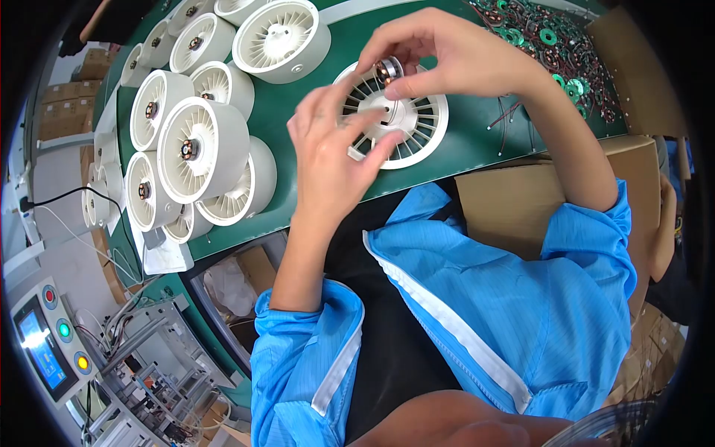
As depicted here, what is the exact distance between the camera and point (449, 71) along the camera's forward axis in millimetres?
127

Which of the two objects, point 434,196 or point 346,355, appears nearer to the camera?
point 346,355

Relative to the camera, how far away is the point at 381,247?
1.063 feet

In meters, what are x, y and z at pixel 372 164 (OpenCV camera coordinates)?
(0.021, -0.068, 0.226)

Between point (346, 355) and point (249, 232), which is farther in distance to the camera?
point (249, 232)

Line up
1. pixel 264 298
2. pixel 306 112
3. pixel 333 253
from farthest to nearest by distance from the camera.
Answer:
1. pixel 333 253
2. pixel 264 298
3. pixel 306 112

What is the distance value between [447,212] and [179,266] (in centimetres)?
60.7

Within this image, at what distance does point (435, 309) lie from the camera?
0.619ft

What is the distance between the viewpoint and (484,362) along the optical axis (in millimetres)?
141

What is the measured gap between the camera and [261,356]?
295 mm

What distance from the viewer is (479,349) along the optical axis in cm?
15.0

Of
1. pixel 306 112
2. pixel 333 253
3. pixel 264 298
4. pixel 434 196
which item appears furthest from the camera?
pixel 333 253

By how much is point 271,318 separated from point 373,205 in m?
0.31

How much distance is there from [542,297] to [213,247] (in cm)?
53.8

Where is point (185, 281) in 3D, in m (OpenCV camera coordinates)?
(-0.441, 0.134, 0.475)

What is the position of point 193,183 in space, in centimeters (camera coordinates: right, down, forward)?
(-22.5, -6.7, 26.2)

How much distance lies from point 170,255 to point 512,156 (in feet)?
2.34

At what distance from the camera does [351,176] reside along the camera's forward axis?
0.22 metres

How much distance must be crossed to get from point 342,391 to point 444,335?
113 millimetres

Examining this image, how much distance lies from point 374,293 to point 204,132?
0.32 metres

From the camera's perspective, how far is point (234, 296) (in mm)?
908

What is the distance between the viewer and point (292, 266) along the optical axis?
28.8cm
